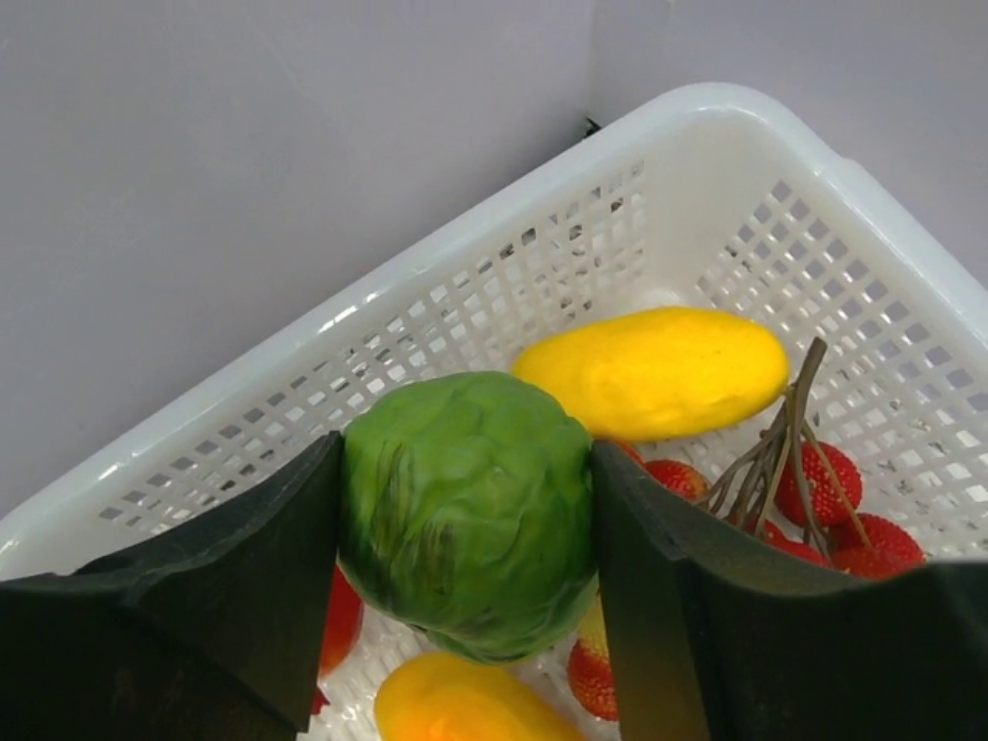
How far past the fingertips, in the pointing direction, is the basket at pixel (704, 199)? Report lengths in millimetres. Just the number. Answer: 143
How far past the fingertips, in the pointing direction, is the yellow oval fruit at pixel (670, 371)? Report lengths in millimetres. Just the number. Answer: 76
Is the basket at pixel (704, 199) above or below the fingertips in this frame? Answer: above
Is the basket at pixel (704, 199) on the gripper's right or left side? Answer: right
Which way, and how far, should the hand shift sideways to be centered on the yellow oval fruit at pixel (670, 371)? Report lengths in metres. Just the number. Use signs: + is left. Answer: -0.076
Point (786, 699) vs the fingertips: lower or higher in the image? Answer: lower
